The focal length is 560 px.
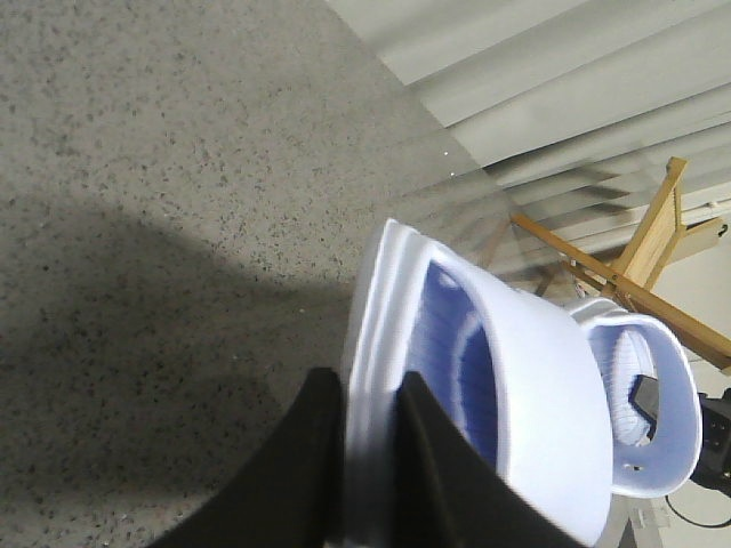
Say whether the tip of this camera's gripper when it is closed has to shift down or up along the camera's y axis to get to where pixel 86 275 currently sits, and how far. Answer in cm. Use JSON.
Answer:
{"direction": "up", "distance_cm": 2.4}

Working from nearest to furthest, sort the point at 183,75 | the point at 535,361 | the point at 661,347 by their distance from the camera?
the point at 535,361
the point at 183,75
the point at 661,347

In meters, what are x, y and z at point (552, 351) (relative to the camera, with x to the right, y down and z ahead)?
(0.047, 0.025, 0.142)

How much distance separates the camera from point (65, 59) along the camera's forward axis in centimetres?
22.6

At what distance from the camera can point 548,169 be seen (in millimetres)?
1002

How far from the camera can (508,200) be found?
104.2 centimetres

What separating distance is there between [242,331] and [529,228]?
781mm

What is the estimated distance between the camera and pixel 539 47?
2.042 feet

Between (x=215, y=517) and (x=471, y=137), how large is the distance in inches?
30.87

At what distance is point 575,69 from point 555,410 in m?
0.645

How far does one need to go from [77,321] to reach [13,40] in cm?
10.6

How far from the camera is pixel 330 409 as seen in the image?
0.310 ft

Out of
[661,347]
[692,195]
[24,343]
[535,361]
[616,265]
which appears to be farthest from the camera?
[692,195]

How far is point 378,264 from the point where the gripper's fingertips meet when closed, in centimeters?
3.0

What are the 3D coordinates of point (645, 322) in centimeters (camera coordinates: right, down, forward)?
(16.5, 4.2, 33.6)

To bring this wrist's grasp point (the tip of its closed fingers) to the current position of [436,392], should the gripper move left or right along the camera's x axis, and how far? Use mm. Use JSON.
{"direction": "right", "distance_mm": 18}

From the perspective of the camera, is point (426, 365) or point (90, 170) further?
point (90, 170)

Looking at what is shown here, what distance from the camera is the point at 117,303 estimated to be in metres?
0.217

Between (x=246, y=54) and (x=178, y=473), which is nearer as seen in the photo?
(x=178, y=473)

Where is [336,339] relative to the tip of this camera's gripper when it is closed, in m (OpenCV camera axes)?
(-0.019, 0.023, 0.239)

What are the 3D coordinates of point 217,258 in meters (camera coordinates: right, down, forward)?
(-0.073, 0.004, 0.275)

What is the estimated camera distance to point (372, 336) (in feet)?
0.343

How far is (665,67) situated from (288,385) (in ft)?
2.183

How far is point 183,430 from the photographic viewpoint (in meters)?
0.228

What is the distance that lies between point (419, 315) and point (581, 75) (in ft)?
2.167

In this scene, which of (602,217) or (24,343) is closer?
(24,343)

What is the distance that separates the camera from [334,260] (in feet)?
1.245
